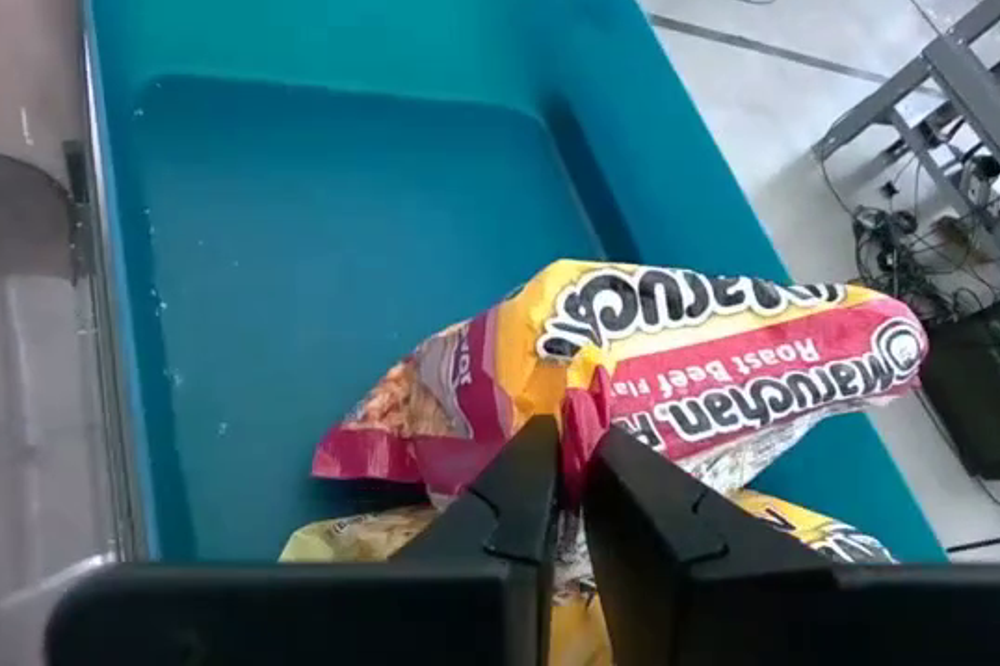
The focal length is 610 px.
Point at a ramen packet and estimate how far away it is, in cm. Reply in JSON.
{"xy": [710, 361], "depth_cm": 12.4}
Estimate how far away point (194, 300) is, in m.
0.18
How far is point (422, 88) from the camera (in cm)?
24.7
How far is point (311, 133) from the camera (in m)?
0.22
